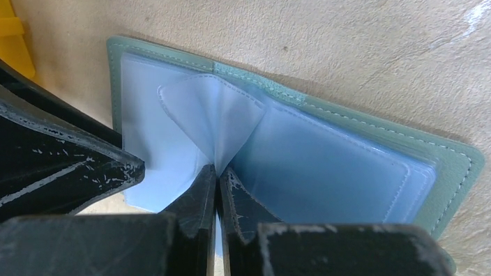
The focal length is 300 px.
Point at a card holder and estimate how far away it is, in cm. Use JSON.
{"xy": [335, 166], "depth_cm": 12.0}
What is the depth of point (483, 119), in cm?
9.6
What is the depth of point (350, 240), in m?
0.032
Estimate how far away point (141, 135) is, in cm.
16.4
